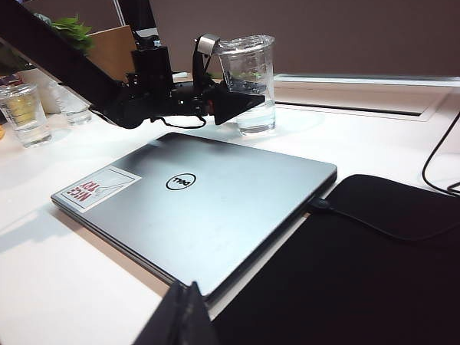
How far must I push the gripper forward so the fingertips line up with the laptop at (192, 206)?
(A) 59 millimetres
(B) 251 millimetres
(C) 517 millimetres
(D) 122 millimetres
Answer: B
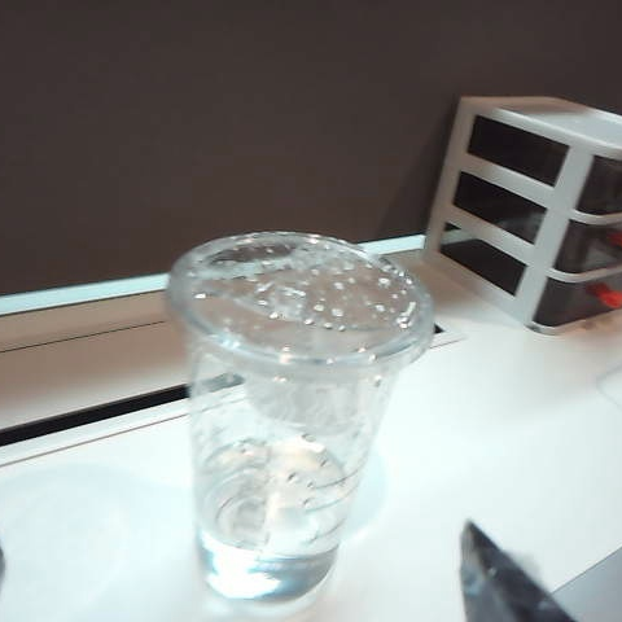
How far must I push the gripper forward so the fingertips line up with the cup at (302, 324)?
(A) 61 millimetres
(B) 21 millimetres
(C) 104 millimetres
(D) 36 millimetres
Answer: C
